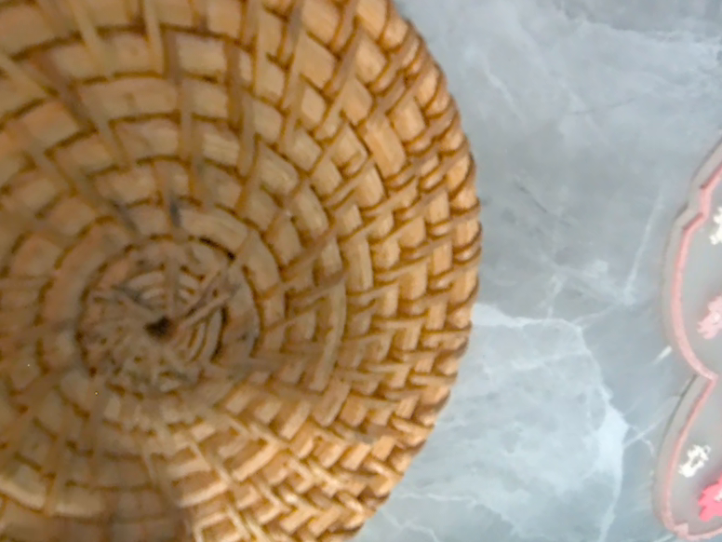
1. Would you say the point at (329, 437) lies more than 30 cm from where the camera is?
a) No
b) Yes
a
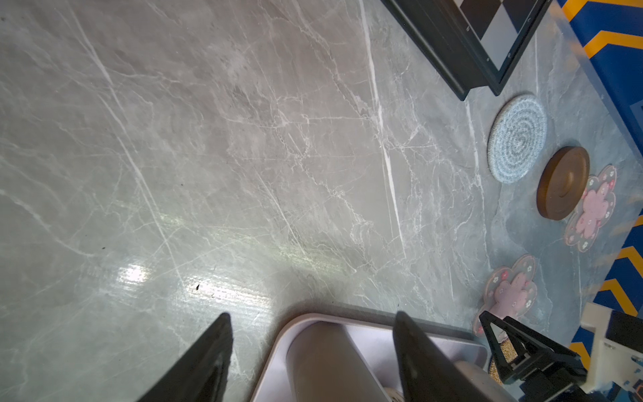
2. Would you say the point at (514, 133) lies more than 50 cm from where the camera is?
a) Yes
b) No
b
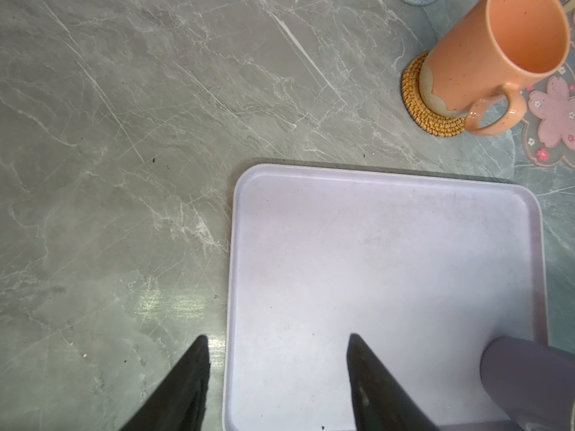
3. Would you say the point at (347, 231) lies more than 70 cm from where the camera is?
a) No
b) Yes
a
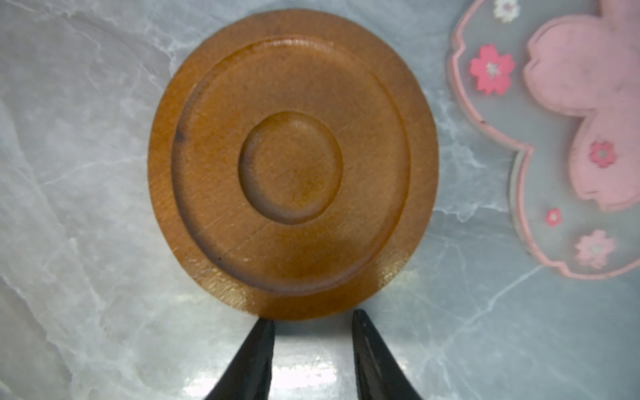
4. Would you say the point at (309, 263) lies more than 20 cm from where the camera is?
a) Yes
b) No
b
